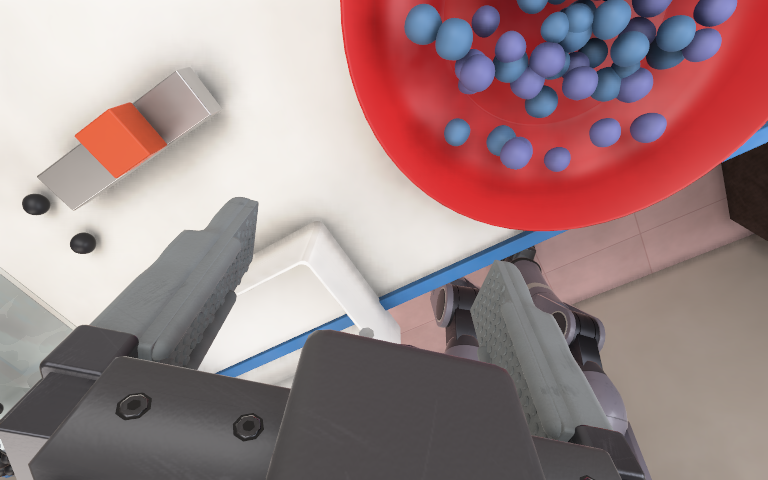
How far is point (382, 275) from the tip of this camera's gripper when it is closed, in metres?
0.389

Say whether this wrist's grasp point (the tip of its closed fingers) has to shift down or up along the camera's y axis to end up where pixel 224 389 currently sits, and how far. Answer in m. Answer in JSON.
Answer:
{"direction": "down", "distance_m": 0.018}

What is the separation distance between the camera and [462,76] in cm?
32.5

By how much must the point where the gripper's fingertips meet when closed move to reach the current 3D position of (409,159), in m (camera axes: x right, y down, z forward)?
(0.030, -0.089, 0.229)

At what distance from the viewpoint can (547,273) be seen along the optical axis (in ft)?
4.682

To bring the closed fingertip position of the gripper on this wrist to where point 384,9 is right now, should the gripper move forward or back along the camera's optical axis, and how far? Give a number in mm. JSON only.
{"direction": "forward", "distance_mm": 198}

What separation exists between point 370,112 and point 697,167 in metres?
0.323

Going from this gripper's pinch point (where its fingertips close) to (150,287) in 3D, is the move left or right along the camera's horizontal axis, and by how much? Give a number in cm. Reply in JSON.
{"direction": "left", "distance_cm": 5.2}

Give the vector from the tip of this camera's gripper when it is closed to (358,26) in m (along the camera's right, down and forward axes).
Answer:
(-0.017, -0.192, 0.174)

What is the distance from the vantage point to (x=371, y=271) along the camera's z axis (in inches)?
21.33

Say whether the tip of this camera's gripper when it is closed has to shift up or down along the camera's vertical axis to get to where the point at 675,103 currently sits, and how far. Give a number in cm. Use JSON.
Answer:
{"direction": "up", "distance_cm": 14.8}

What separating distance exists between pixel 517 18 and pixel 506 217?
0.644 ft

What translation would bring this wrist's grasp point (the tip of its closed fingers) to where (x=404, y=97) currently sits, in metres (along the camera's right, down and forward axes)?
(0.026, -0.154, 0.238)

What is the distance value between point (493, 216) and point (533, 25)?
0.630 feet

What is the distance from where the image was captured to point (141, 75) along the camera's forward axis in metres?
0.419

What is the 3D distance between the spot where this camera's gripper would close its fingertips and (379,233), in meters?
0.353

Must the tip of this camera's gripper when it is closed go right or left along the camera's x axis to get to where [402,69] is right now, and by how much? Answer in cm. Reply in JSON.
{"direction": "right", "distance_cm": 2.3}

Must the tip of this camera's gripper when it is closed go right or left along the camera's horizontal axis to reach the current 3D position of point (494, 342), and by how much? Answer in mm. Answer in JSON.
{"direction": "right", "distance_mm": 44}

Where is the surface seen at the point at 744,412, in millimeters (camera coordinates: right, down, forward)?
(900, 431, 964)

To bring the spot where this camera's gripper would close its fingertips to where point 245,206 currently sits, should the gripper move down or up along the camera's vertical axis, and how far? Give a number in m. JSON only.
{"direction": "up", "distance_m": 0.020}
